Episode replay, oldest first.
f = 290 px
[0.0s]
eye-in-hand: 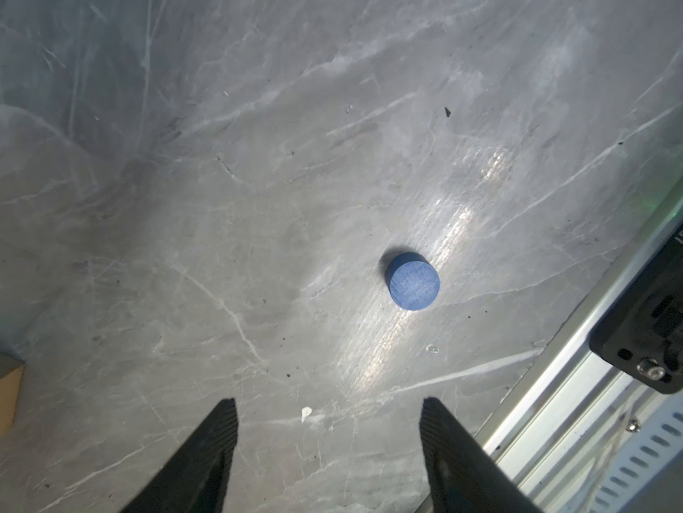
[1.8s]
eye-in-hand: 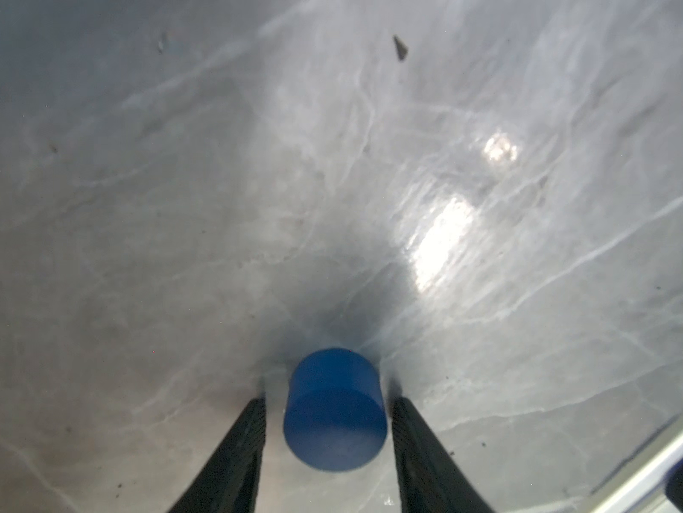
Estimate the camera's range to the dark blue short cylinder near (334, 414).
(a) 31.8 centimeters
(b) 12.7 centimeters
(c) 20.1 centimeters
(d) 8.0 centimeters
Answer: d
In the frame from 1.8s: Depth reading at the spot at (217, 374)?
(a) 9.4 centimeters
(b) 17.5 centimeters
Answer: a
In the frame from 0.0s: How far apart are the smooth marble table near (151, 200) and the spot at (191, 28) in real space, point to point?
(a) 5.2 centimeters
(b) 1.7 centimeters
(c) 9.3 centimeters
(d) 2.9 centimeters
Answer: c
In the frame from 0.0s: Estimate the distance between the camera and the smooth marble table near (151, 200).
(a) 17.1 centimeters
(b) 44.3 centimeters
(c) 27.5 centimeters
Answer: a
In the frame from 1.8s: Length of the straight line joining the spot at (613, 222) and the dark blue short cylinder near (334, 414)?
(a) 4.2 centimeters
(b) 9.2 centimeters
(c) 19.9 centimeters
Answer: b
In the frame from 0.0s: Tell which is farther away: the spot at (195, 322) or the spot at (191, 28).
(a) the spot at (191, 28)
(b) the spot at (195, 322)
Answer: b
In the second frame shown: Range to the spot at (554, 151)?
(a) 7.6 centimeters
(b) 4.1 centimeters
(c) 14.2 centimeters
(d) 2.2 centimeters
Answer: a
